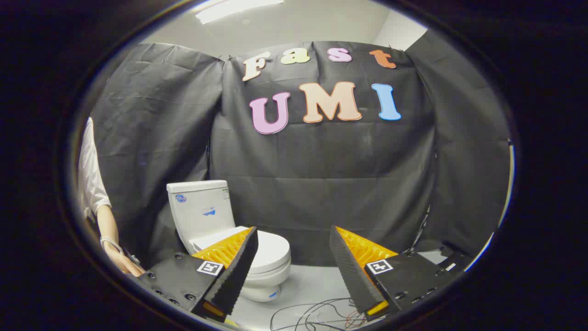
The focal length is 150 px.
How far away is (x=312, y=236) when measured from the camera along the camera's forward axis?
35.95 inches

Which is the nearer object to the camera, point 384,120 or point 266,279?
point 266,279

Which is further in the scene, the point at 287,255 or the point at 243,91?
the point at 243,91

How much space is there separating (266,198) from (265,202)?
0.034 meters

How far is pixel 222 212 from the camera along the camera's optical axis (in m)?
0.776

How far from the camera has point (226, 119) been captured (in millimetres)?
1022

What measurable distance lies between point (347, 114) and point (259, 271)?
97.1 centimetres

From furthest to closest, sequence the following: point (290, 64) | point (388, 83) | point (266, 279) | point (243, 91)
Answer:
point (243, 91)
point (290, 64)
point (388, 83)
point (266, 279)

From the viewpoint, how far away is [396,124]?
2.408 ft

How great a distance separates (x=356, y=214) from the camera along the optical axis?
853mm

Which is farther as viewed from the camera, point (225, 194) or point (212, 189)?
point (225, 194)

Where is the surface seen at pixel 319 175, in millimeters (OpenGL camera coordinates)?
(136, -27, -902)

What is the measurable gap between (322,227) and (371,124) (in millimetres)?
797

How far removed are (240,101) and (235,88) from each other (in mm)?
189

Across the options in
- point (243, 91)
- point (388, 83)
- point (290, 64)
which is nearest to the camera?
point (388, 83)

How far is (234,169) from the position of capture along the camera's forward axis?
1.024 meters

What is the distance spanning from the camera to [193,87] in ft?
2.594

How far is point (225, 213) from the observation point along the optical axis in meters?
0.794

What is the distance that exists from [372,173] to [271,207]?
2.276ft

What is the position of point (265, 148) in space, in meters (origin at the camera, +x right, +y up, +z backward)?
(-0.210, 0.177, -0.974)

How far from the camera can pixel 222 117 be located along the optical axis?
1025 mm

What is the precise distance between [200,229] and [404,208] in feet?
3.888

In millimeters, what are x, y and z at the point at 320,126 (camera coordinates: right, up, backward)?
(141, 309, -860)
